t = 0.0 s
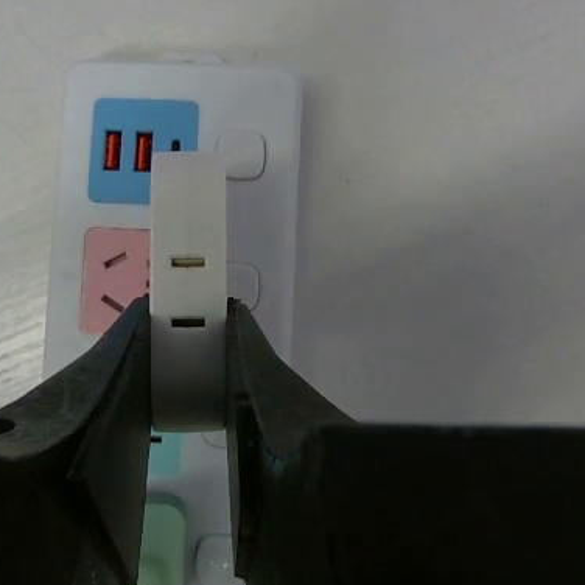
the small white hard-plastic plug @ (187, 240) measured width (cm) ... 1.7
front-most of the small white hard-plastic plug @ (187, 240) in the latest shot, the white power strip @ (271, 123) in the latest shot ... small white hard-plastic plug
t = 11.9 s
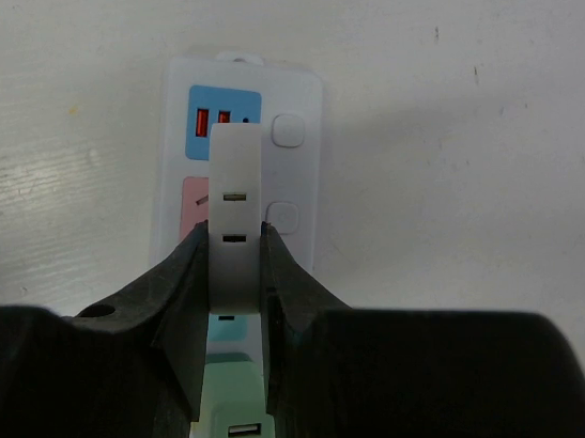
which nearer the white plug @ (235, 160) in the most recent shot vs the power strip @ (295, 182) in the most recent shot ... white plug
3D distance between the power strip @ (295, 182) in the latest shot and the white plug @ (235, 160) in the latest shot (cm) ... 7.5
